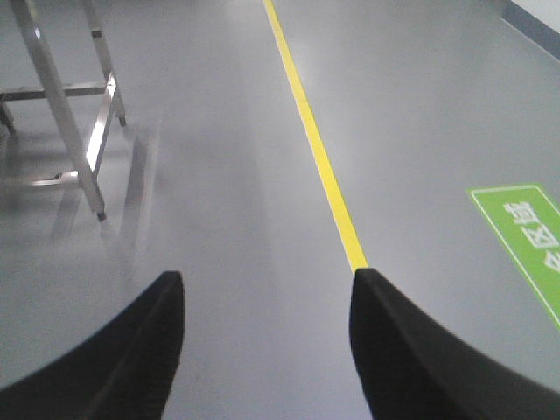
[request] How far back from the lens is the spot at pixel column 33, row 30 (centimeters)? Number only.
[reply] 102.8
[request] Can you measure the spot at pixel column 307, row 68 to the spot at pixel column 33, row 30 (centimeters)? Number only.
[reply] 145.7
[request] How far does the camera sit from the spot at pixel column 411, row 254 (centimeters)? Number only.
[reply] 136.5
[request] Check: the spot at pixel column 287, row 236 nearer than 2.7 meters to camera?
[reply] yep
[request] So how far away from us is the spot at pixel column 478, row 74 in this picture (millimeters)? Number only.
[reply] 2180
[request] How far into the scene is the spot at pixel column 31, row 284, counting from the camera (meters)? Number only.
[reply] 1.290
